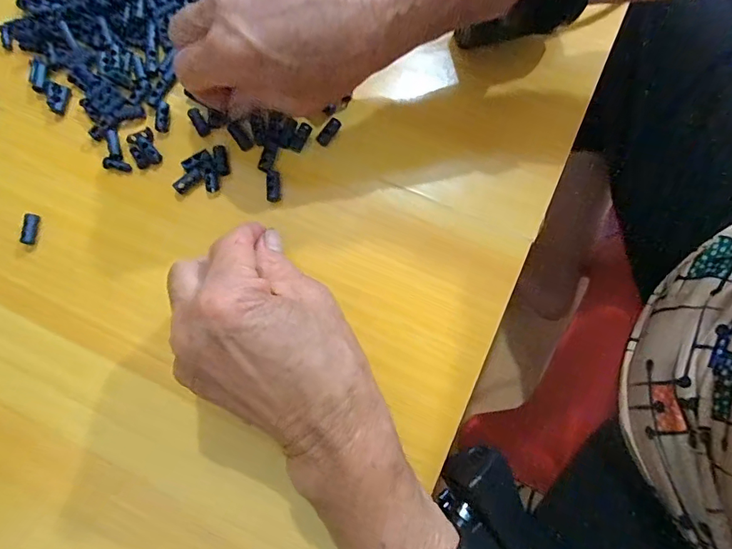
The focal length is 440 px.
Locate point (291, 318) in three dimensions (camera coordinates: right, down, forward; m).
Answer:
(-0.032, 0.019, 0.185)

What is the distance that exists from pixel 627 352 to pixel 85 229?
393 millimetres

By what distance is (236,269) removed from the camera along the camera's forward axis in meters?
0.190

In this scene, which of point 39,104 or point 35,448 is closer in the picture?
point 35,448

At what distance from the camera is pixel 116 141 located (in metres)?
0.280

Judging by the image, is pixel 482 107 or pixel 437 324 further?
pixel 482 107

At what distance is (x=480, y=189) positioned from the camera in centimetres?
27.0

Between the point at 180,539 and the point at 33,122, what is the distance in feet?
0.911

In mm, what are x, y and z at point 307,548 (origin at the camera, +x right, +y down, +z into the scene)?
(-31, 145, 231)

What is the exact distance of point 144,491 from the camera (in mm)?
236

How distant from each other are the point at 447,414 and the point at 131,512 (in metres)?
0.177

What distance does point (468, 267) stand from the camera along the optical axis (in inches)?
10.24

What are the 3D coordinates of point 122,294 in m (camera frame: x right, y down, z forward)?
(-0.146, 0.012, 0.263)

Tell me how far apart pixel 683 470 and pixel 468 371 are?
164 millimetres

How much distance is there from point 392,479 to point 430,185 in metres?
0.169

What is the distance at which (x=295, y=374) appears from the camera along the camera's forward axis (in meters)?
0.179

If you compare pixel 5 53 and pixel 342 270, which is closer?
pixel 342 270

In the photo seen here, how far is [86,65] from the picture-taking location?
29.3 centimetres

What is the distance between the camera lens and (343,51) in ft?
0.700

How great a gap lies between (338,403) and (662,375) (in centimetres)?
24.0

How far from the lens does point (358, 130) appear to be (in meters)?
0.282
